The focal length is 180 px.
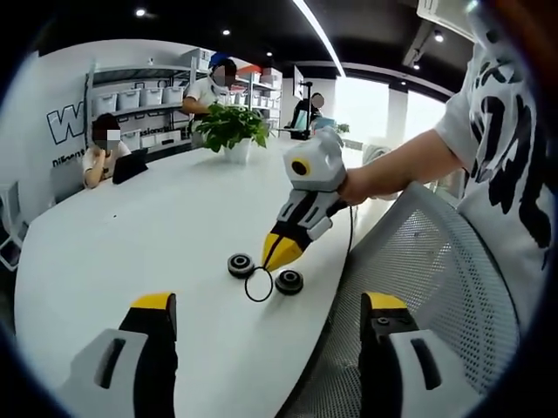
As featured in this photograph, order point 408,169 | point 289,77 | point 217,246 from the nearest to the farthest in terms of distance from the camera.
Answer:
point 408,169 → point 217,246 → point 289,77

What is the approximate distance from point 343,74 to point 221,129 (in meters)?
5.305

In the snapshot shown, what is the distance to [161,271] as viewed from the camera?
0.267 metres

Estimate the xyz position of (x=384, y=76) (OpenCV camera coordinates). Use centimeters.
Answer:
(311.6, -393.8, 354.0)

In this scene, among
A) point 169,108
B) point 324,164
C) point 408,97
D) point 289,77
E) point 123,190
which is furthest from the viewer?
point 289,77

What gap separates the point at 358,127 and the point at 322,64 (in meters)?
2.132

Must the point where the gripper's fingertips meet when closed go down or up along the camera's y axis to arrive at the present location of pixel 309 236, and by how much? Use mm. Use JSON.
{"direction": "up", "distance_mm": 28}

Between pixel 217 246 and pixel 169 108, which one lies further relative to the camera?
pixel 169 108

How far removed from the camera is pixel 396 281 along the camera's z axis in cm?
19.2

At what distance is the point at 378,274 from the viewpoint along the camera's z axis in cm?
23.4

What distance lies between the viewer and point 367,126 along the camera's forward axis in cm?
444.6

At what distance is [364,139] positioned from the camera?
4.642 m

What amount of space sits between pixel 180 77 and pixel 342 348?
3.374 m

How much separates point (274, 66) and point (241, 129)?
190.37 inches

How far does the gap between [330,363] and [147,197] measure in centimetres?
66.4

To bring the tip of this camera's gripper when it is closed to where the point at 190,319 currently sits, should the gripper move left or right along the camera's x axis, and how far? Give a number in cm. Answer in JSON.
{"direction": "left", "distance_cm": 12.1}

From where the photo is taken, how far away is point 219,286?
10.24 inches

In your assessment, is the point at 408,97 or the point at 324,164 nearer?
the point at 324,164

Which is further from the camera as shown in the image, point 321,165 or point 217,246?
point 217,246

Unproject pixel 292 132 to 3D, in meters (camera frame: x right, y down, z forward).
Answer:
(0.196, -0.964, 2.089)

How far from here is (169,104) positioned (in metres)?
1.721

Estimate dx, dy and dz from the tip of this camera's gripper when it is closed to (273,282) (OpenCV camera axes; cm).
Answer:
(-0.8, 5.0, 15.5)

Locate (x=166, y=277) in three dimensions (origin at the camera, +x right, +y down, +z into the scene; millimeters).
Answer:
(-186, 110, 258)

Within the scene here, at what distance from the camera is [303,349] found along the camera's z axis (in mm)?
178

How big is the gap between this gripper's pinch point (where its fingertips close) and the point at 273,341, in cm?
12.5

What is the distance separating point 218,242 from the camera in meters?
0.353

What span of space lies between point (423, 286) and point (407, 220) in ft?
0.393
